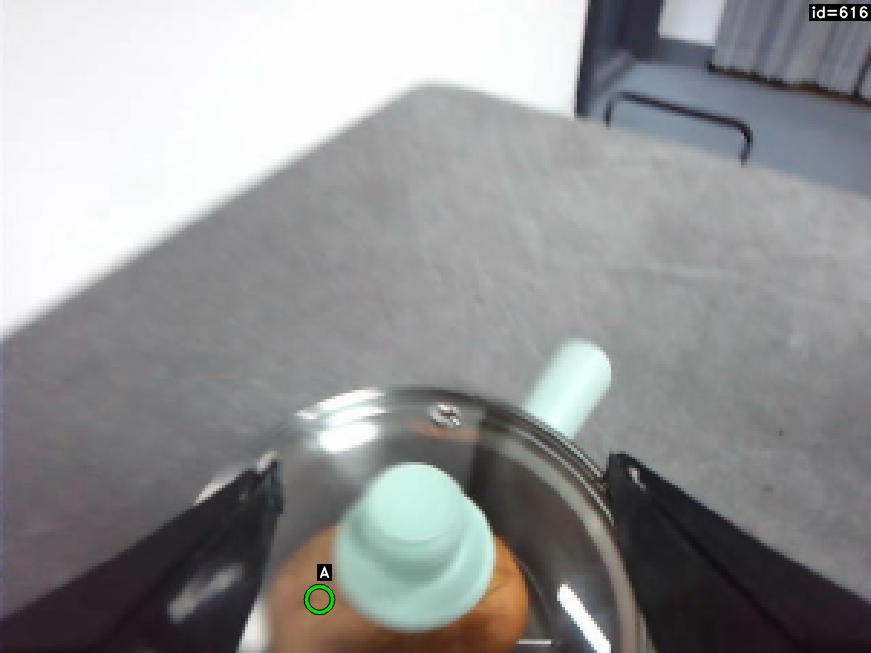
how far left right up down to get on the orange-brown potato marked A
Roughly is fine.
left: 4 centimeters, down: 9 centimeters
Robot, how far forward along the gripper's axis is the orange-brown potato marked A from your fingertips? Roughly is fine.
roughly 6 centimeters
